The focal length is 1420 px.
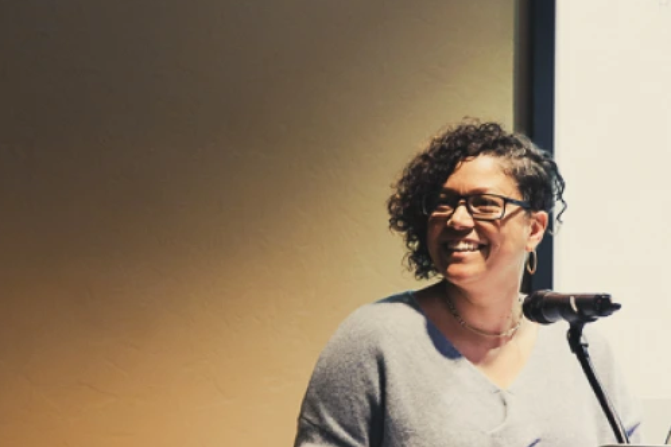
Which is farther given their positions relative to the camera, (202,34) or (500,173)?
(202,34)

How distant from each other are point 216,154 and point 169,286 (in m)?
0.29

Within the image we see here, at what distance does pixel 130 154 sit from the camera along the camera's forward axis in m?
2.91

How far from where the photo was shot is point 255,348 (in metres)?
2.95

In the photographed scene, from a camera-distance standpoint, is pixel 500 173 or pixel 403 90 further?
pixel 403 90

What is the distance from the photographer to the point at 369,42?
121 inches

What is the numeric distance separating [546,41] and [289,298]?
79 cm

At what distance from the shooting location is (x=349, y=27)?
307 centimetres

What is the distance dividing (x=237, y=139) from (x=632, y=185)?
870 mm

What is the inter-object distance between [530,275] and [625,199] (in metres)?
0.42

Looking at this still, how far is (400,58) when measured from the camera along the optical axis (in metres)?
3.10

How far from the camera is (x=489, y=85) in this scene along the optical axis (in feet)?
10.3

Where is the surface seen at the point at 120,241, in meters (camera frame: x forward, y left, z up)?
(2.88, 0.43, -0.04)

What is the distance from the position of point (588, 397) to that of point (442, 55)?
1.05m

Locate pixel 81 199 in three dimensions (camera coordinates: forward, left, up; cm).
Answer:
(286, 51, 5)

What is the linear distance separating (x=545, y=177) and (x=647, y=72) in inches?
31.8

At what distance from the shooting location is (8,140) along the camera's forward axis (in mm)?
2832

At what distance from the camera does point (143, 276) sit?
2894 mm

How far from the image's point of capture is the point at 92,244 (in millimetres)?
2863

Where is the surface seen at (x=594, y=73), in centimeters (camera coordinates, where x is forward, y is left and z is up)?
(312, -57, 33)
